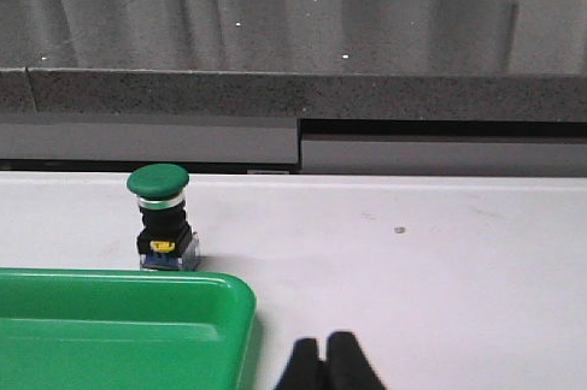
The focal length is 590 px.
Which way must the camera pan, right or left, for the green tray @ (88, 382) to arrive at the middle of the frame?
left
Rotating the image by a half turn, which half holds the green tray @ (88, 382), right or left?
right
